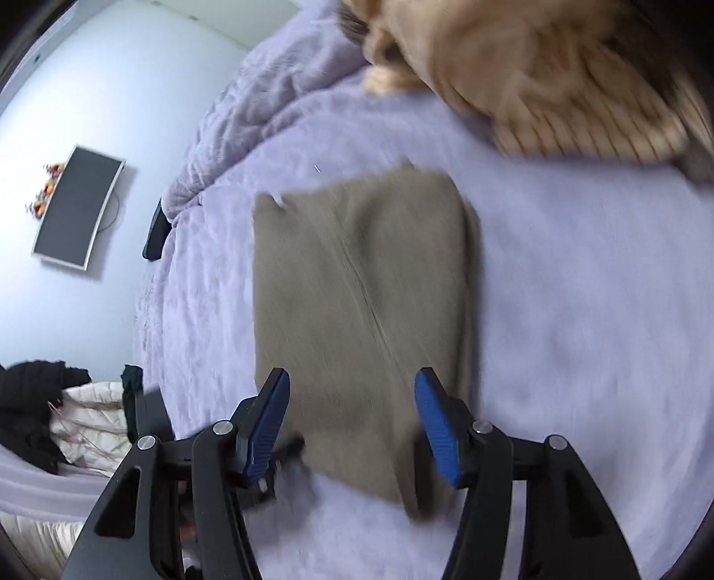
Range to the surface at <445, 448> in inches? About 2.9 inches from the camera.
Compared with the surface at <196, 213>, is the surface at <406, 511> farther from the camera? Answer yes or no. no
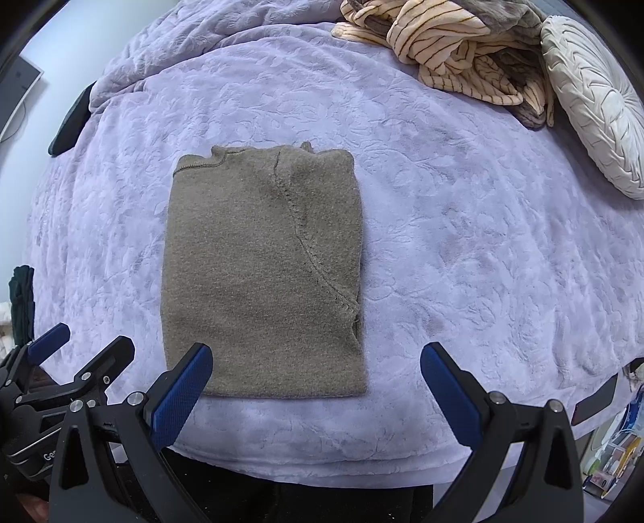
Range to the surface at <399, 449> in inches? About 8.4 inches from the camera.
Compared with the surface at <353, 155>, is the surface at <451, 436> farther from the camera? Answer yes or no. no
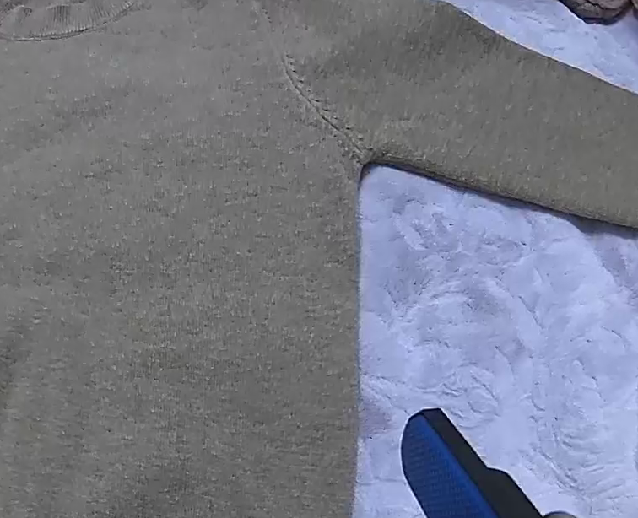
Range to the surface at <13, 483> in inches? About 9.3 inches from the camera.
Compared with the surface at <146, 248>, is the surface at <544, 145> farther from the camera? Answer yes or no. yes
